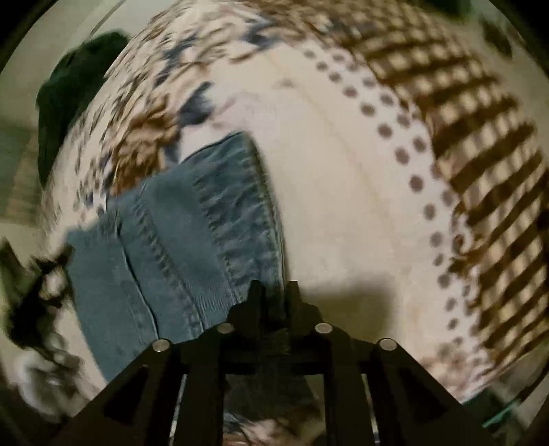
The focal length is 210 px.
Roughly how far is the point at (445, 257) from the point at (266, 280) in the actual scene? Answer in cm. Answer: About 14.8 centimetres
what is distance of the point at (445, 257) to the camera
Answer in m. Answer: About 0.125 metres
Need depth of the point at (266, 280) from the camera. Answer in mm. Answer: About 157 millimetres
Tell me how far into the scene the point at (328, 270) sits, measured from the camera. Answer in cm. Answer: About 15.5 centimetres
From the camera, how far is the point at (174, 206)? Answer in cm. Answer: About 18.9 centimetres
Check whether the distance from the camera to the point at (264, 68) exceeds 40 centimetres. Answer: Nope
